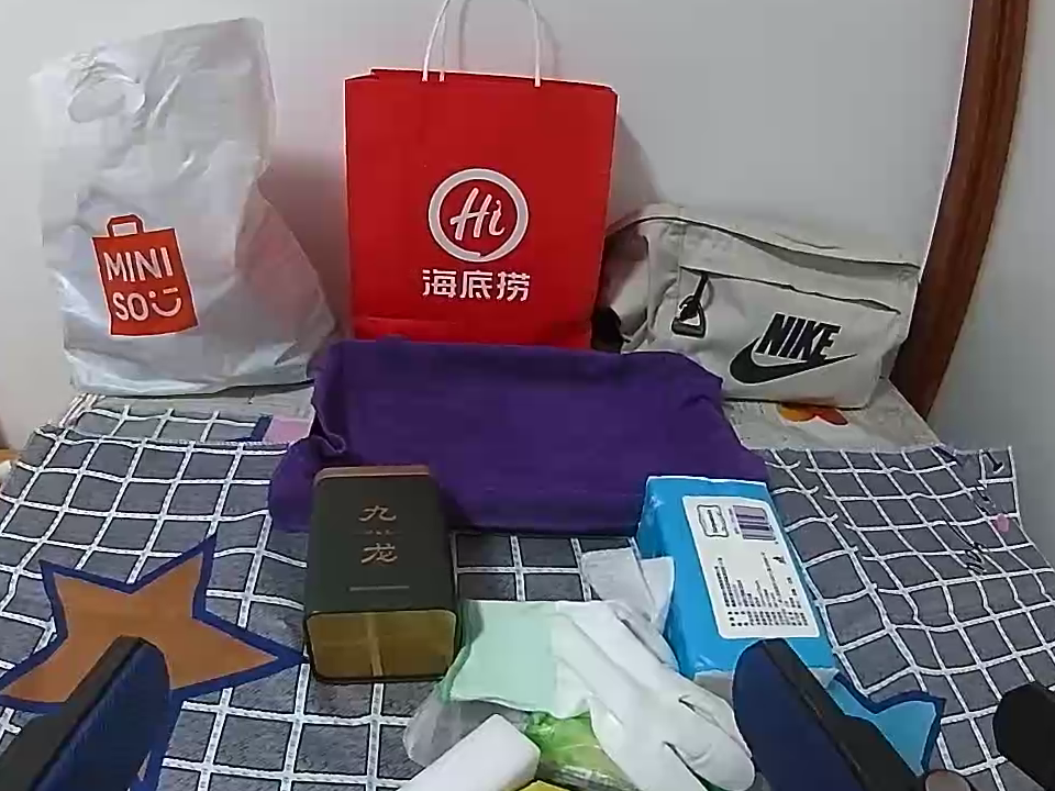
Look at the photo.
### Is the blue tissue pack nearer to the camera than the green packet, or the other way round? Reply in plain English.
Comparing the green packet and the blue tissue pack, the smaller distance from the camera belongs to the green packet.

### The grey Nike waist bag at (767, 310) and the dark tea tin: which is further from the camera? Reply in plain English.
Between the dark tea tin and the grey Nike waist bag at (767, 310), the one that lies farther from the camera is the grey Nike waist bag.

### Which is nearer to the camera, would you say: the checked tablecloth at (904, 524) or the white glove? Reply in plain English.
Between the checked tablecloth and the white glove, the lens is nearest to the white glove.

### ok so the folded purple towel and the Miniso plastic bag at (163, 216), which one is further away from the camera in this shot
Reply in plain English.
Given the folded purple towel and the Miniso plastic bag at (163, 216), the farther one from the lens is the folded purple towel.

